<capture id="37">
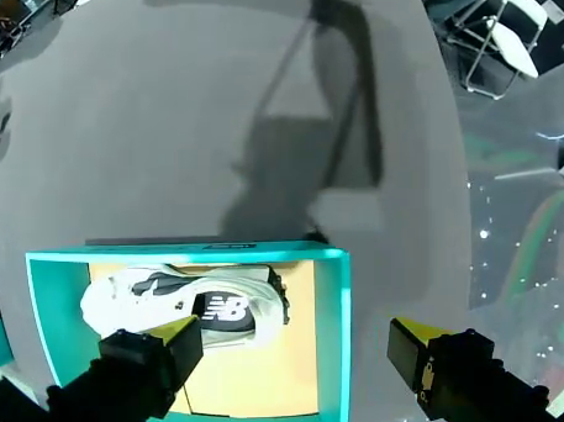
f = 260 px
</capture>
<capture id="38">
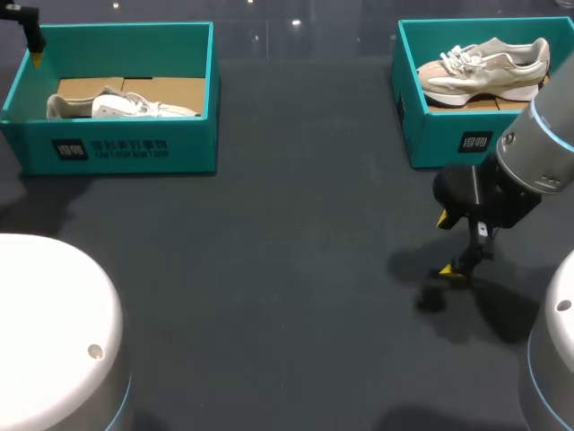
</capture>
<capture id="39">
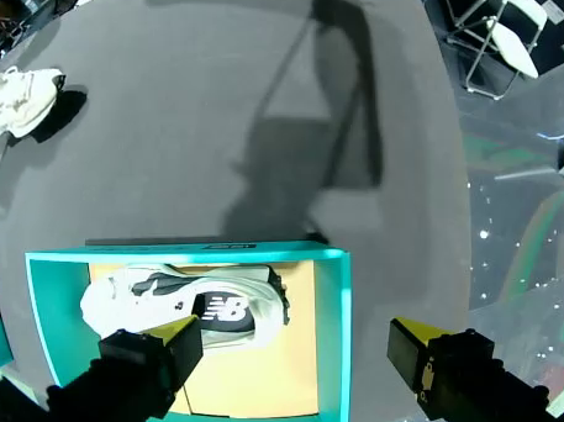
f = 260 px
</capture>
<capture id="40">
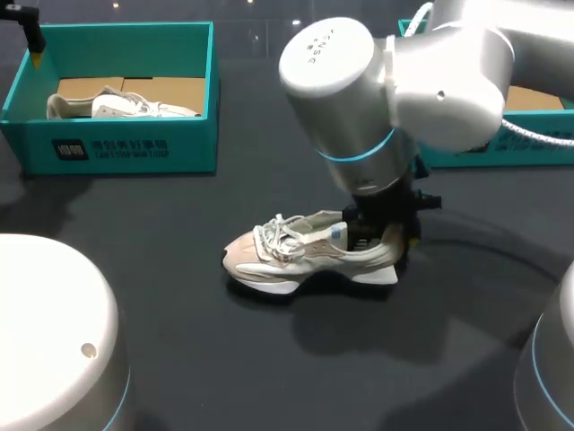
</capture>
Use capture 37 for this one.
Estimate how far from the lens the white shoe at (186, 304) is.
Roughly 24.2 cm.
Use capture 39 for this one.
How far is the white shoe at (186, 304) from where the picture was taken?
About 24.2 cm from the camera.
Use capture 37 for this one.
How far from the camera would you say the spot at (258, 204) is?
It's about 35.4 cm away.
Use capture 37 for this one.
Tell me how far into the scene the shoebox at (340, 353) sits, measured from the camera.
21.9 cm, roughly.
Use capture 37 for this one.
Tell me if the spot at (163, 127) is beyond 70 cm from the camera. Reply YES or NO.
NO
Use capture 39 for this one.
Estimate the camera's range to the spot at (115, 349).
Somewhere near 5.9 cm.
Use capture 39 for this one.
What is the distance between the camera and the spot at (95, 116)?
That's 35.1 cm.
